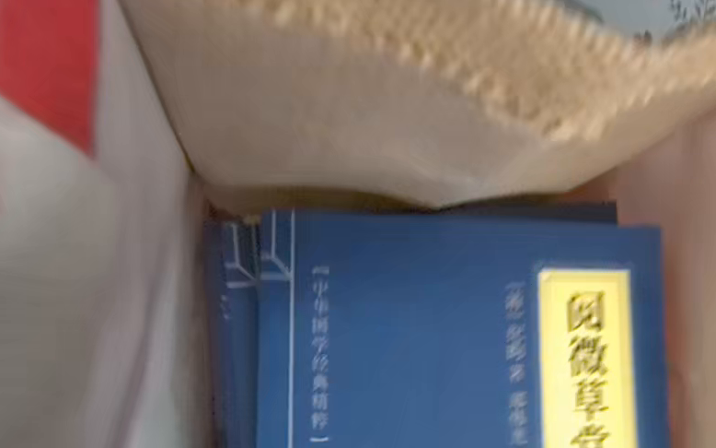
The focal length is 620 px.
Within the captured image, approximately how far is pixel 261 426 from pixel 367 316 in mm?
39

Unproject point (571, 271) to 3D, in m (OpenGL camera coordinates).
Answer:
(0.063, -0.013, -0.174)

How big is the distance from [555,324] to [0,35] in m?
0.140

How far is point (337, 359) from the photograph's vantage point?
0.170m

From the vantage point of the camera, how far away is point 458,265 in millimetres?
174

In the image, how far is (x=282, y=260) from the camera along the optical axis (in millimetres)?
176

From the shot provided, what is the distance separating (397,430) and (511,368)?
0.118 ft

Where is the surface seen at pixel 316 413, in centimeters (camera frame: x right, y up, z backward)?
(-1.1, -4.9, -16.8)

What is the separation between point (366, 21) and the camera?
98 millimetres

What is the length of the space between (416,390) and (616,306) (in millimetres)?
64

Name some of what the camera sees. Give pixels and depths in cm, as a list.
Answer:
- yellow title label [593,429]: 16.4 cm

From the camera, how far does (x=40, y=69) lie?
8.6 cm

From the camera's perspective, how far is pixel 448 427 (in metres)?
0.165

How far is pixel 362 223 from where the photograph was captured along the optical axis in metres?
0.177

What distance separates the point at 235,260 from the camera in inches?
7.08
